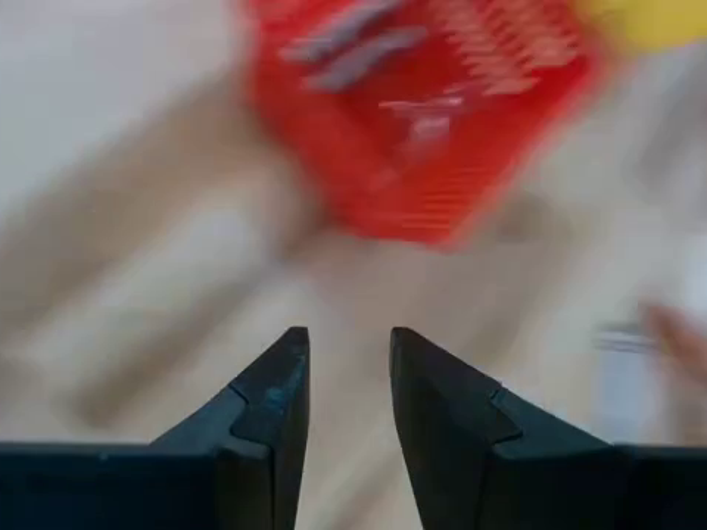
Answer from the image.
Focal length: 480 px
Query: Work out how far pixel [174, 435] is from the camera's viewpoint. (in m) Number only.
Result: 0.058
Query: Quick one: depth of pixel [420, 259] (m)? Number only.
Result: 0.239
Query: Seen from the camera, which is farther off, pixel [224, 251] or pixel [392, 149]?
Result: pixel [392, 149]
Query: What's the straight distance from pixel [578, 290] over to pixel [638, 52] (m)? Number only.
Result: 0.185
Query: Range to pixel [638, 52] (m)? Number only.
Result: 0.346
